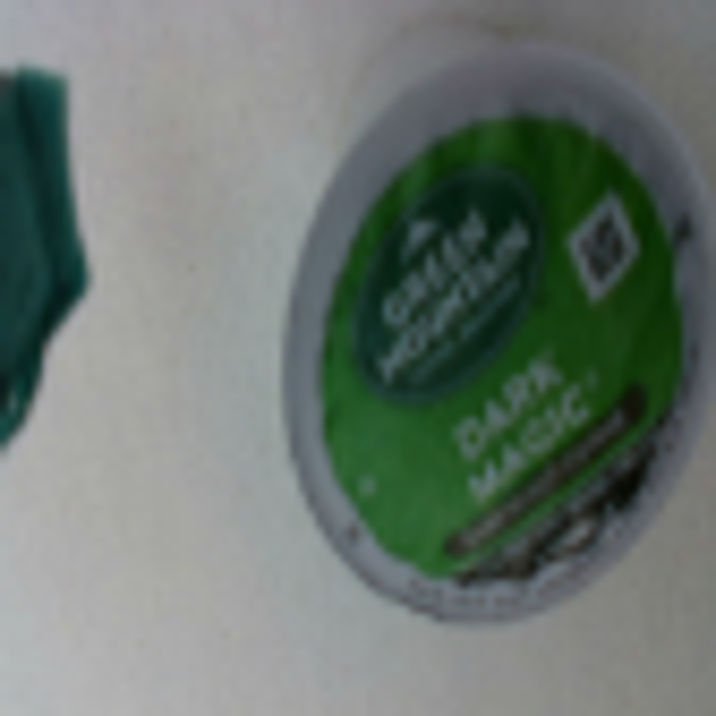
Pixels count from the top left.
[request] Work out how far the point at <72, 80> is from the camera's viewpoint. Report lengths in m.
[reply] About 0.299 metres.
